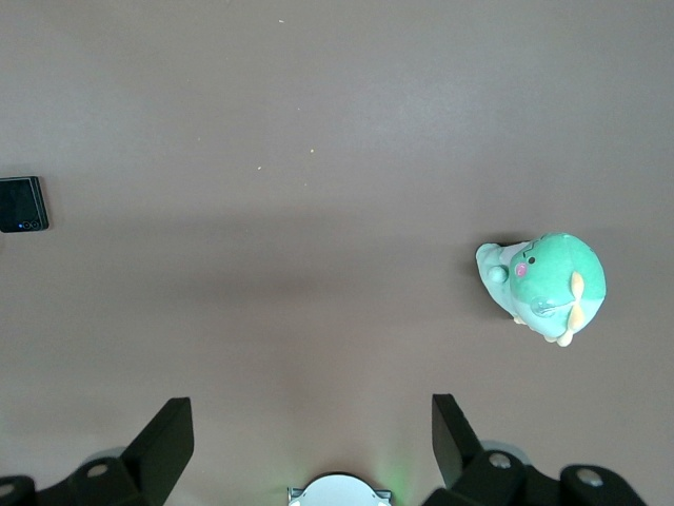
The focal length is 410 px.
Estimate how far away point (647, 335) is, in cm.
63.9
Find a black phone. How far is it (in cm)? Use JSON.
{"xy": [22, 205], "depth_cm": 62.4}
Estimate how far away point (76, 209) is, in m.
0.638
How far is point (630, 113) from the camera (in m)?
0.563
